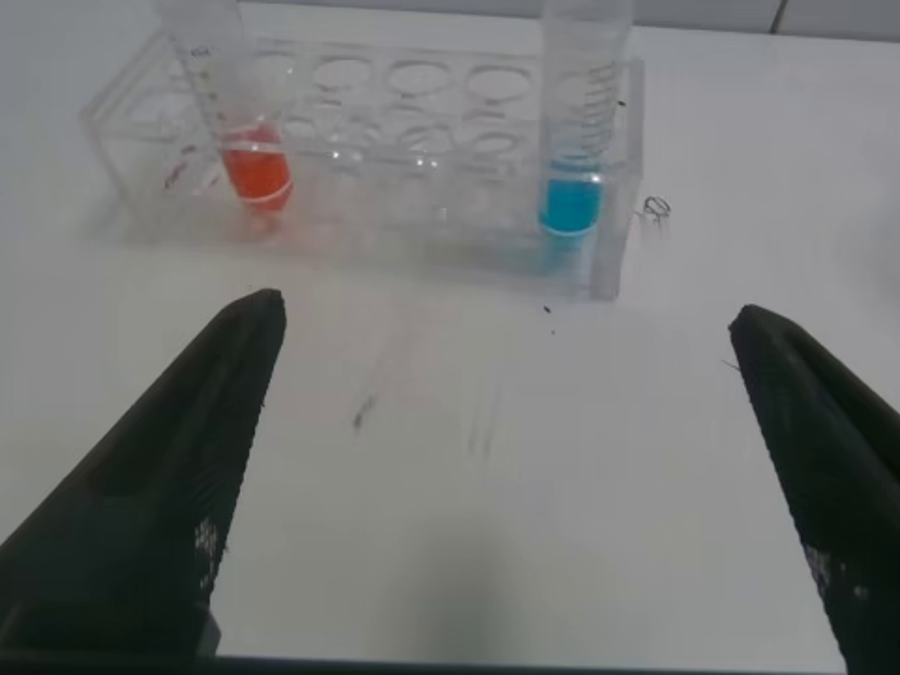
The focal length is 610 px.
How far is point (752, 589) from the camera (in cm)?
20.7
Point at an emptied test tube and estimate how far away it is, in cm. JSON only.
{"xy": [570, 150], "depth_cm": 23.7}
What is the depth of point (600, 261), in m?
0.289
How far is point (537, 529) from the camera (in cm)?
22.2
